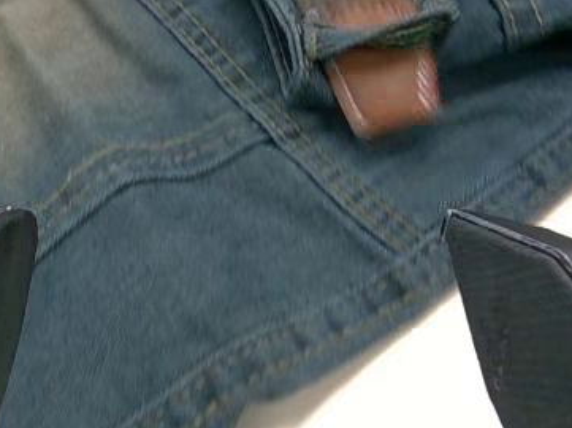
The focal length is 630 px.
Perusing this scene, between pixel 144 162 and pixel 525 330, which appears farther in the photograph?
pixel 144 162

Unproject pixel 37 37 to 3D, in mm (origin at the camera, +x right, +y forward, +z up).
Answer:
(-94, 224, 67)

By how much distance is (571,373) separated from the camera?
75mm

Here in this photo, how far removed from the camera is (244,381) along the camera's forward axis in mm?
176

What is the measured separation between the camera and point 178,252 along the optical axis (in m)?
0.192

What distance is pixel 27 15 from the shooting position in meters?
0.229

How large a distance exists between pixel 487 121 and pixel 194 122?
97 mm

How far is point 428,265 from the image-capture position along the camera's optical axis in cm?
19.3

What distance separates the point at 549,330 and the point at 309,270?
11.8 centimetres

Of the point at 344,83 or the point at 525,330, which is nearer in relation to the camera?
the point at 525,330

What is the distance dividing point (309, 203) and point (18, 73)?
117mm

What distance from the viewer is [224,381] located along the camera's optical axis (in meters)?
0.175

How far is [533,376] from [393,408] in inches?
4.05

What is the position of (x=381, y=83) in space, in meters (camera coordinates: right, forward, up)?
(0.029, 0.199, 0.041)

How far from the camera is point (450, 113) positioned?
0.214 m

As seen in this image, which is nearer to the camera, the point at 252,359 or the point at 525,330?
the point at 525,330

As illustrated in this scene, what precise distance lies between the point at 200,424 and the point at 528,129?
14.0 centimetres

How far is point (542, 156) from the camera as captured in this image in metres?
0.212

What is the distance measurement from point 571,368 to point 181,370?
121mm

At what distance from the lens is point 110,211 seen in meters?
0.196

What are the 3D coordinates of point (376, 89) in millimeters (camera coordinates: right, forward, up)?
(27, 198, 39)
